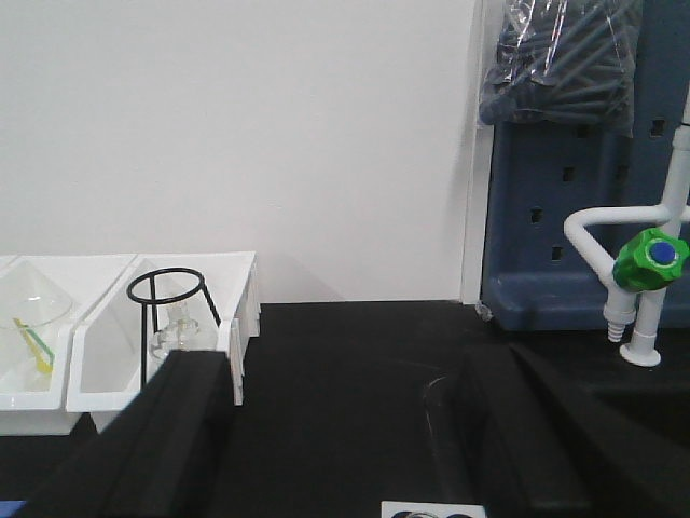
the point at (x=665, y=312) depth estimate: 26.2 inches.
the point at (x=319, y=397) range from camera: 23.5 inches.
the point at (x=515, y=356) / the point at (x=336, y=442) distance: 18.1 inches.
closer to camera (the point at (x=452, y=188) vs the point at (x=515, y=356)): The point at (x=515, y=356).
